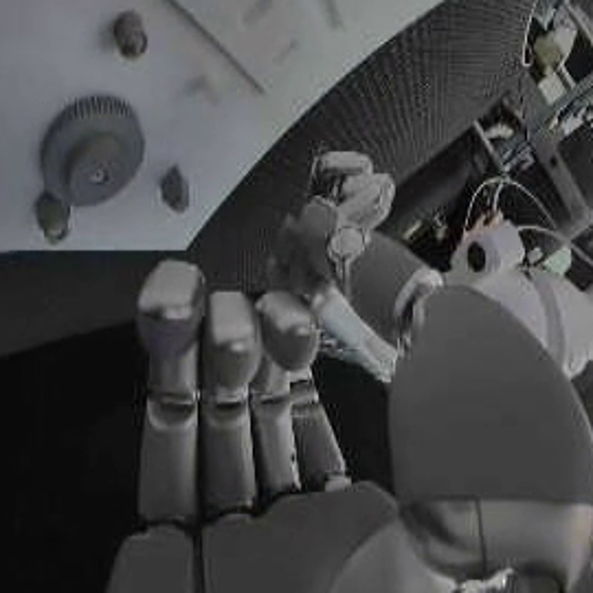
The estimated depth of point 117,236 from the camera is 0.228 m.
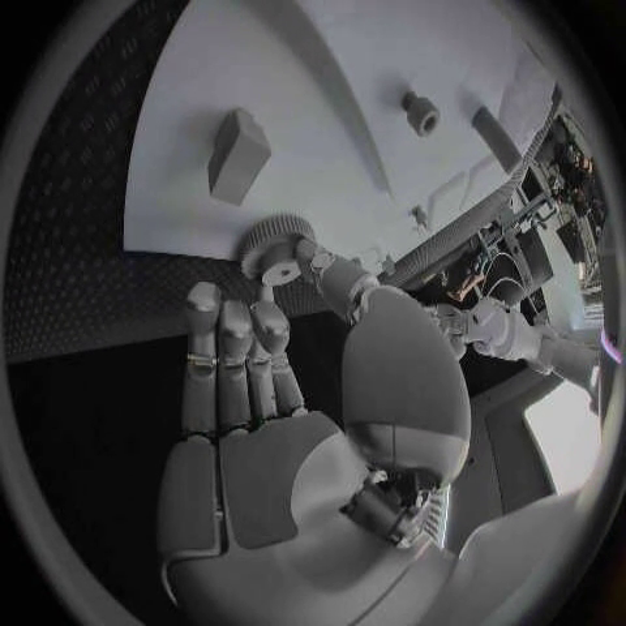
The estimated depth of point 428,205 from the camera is 0.168 m.
